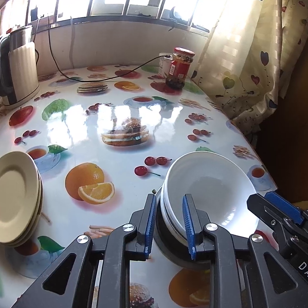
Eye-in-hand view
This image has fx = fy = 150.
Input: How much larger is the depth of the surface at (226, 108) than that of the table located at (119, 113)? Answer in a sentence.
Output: Subtracting the depth of the table located at (119, 113) from that of the surface at (226, 108) gives 9.1 inches.
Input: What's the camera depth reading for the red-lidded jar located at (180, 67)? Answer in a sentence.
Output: The camera is separated from the red-lidded jar located at (180, 67) by 15.7 inches.
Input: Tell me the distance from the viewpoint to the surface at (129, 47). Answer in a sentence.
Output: The distance from the camera to the surface at (129, 47) is 19.5 inches.
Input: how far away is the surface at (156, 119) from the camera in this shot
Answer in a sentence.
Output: The image puts the surface at (156, 119) at a depth of 13.0 inches.
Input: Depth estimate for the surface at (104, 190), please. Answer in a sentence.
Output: As far as I can tell, the surface at (104, 190) is 8.1 inches from the camera.
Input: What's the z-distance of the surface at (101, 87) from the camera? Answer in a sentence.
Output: The camera is separated from the surface at (101, 87) by 15.4 inches.
